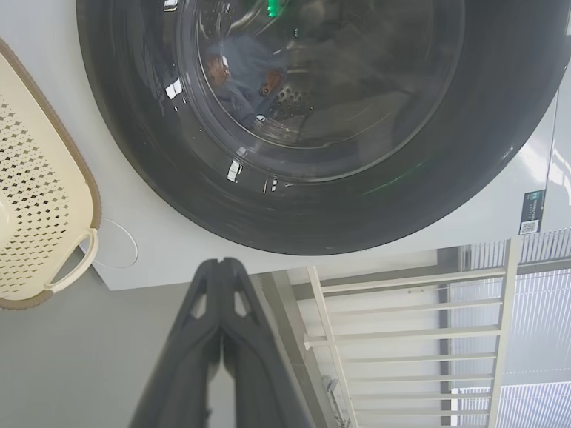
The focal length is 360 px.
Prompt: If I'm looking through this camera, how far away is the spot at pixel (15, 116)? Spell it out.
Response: Four hundred one millimetres

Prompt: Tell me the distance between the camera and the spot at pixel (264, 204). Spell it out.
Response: Four hundred fifty millimetres

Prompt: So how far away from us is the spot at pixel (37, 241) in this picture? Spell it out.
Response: Four hundred thirty-six millimetres

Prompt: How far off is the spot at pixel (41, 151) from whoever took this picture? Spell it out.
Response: Four hundred twenty-nine millimetres

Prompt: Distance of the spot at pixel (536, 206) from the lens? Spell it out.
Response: Four hundred seventy-four millimetres

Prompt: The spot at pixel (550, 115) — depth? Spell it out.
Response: Four hundred ten millimetres

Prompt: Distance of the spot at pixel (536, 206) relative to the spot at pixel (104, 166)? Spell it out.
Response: Five hundred forty-five millimetres

